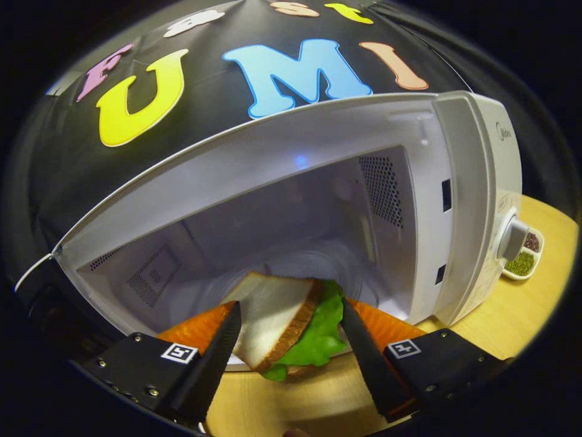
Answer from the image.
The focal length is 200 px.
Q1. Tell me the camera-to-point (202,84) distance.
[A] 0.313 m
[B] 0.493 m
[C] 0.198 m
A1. A

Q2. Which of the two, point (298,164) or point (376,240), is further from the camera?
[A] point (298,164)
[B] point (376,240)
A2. B

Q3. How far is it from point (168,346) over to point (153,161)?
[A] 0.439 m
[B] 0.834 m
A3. A

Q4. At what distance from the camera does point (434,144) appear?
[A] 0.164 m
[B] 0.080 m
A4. B

